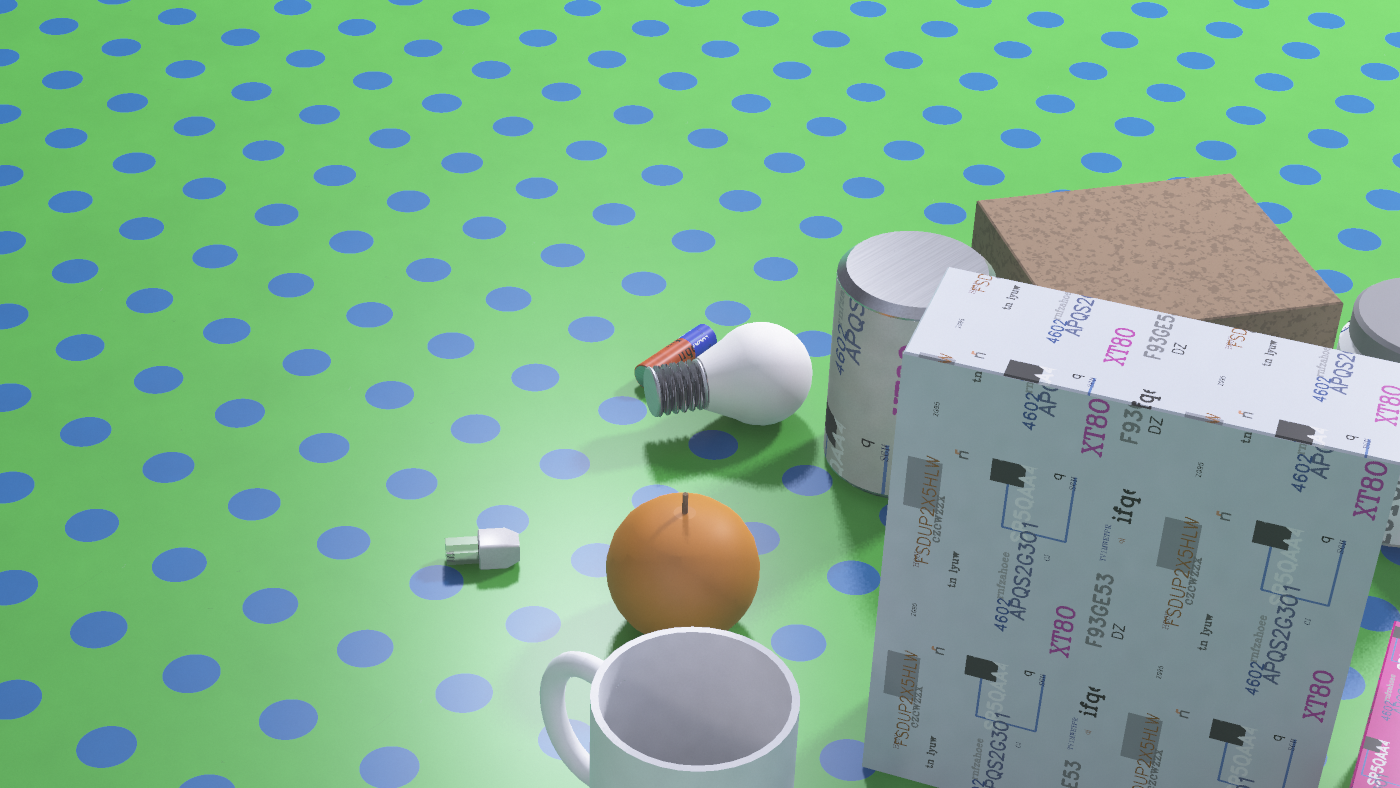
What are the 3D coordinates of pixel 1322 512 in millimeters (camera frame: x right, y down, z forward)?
(218, 42, 805)

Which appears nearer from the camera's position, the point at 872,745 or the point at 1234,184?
the point at 872,745

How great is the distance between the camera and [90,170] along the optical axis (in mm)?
1326

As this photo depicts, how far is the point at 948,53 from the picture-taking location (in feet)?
4.853

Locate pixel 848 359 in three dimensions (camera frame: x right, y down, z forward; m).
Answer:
(0.069, -0.016, 1.065)

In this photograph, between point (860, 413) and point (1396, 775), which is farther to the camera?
point (860, 413)

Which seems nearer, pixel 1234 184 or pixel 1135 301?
pixel 1135 301

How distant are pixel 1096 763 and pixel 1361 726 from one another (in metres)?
0.147

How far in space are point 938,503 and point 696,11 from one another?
725mm

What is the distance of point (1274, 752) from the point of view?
2.857 feet

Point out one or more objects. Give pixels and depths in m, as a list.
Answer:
- plug [484, 549]: 1.039 m
- mug [679, 713]: 0.899 m

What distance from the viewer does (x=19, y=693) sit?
97.2 cm

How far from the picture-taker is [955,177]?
1350mm

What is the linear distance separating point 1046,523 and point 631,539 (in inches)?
8.16

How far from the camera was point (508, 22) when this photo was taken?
58.90 inches

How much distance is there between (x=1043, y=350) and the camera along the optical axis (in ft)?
2.732

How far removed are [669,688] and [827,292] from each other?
0.401 m

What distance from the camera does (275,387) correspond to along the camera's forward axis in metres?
1.157
